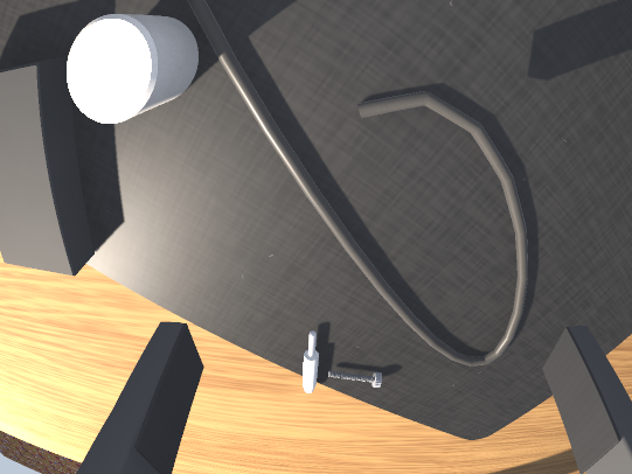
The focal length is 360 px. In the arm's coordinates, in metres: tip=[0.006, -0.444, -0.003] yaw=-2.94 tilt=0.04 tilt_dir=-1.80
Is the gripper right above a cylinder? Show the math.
Cylinder: at (130, 65)
Going straight down, the gripper lands at: (366, 210)
Gap right in the image ≈ -0.075 m
Gap up in the image ≈ 0.069 m
Image right, in the arm's axes = (cos(yaw), sin(yaw)) = (cos(-2.94), sin(-2.94)) = (-0.980, -0.200)
Image up, in the arm's axes = (-sin(yaw), cos(yaw)) = (0.200, -0.980)
Move = gap right * image right + gap up * image up = -0.075 * (-0.980, -0.200) + 0.069 * (0.200, -0.980) = (0.087, -0.053) m
Target = tip + move = (0.006, -0.444) + (0.087, -0.053) = (0.093, -0.497) m
Distance to move = sqrt(0.087^2 + (-0.053)^2) = 0.102 m
Lined up (within 0.02 m)? 0.102 >= 0.02, so no
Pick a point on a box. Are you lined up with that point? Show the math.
Box: at (29, 165)
Going straight down, the gripper lands at: (366, 210)
Gap right in the image ≈ -0.147 m
Gap up in the image ≈ 0.040 m
Image right, in the arm's axes = (cos(yaw), sin(yaw)) = (cos(-2.94), sin(-2.94)) = (-0.980, -0.200)
Image up, in the arm's axes = (-sin(yaw), cos(yaw)) = (0.200, -0.980)
Move = gap right * image right + gap up * image up = -0.147 * (-0.980, -0.200) + 0.040 * (0.200, -0.980) = (0.152, -0.010) m
Target = tip + move = (0.006, -0.444) + (0.152, -0.010) = (0.158, -0.454) m
Distance to move = sqrt(0.152^2 + (-0.010)^2) = 0.152 m
Lined up (within 0.02 m)? 0.152 >= 0.02, so no
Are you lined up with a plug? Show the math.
Plug: at (310, 364)
Going straight down, the gripper lands at: (366, 210)
Gap right in the image ≈ -0.028 m
Gap up in the image ≈ -0.091 m
Image right, in the arm's axes = (cos(yaw), sin(yaw)) = (cos(-2.94), sin(-2.94)) = (-0.980, -0.200)
Image up, in the arm's axes = (-sin(yaw), cos(yaw)) = (0.200, -0.980)
Move = gap right * image right + gap up * image up = -0.028 * (-0.980, -0.200) + (-0.091) * (0.200, -0.980) = (0.009, 0.095) m
Target = tip + move = (0.006, -0.444) + (0.009, 0.095) = (0.015, -0.349) m
Distance to move = sqrt(0.009^2 + 0.095^2) = 0.095 m
Lined up (within 0.02 m)? 0.095 >= 0.02, so no
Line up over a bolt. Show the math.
Bolt: at (363, 377)
Going straight down, the gripper lands at: (366, 210)
Gap right in the image ≈ 0.004 m
Gap up in the image ≈ -0.107 m
Image right, in the arm's axes = (cos(yaw), sin(yaw)) = (cos(-2.94), sin(-2.94)) = (-0.980, -0.200)
Image up, in the arm's axes = (-sin(yaw), cos(yaw)) = (0.200, -0.980)
Move = gap right * image right + gap up * image up = 0.004 * (-0.980, -0.200) + (-0.107) * (0.200, -0.980) = (-0.025, 0.104) m
Target = tip + move = (0.006, -0.444) + (-0.025, 0.104) = (-0.019, -0.340) m
Distance to move = sqrt((-0.025)^2 + 0.104^2) = 0.107 m
Lined up before the move (within 0.02 m)? 0.107 >= 0.02, so no
